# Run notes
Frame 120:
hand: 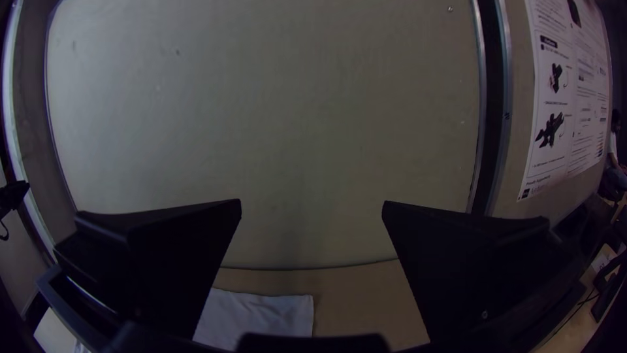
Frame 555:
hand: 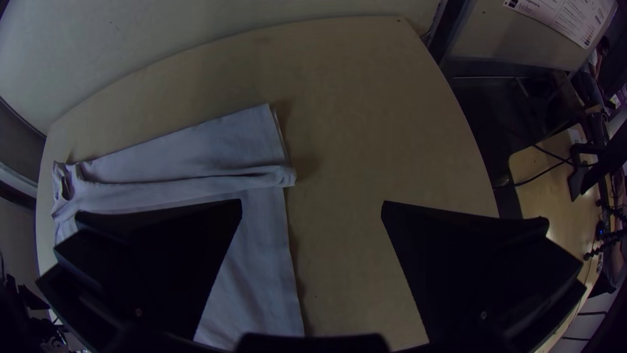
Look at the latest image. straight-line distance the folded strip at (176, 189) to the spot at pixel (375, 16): 49.2 centimetres
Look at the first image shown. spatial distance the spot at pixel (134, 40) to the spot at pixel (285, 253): 66.8 centimetres
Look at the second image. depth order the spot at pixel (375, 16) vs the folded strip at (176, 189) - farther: The spot at pixel (375, 16)
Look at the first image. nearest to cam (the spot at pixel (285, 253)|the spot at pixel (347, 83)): The spot at pixel (347, 83)
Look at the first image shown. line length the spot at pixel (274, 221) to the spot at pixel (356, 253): 22.2 centimetres
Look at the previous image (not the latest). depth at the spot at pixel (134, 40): 37.3 centimetres
